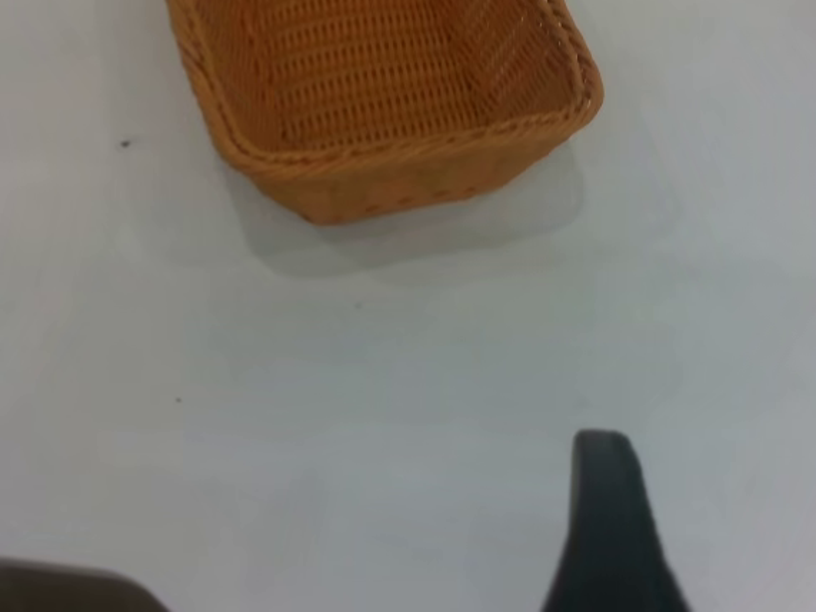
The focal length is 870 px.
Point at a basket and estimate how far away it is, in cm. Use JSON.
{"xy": [379, 69], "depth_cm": 55.4}
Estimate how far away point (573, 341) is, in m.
0.47
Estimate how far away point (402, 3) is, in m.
0.58
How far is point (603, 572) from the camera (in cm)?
9.0
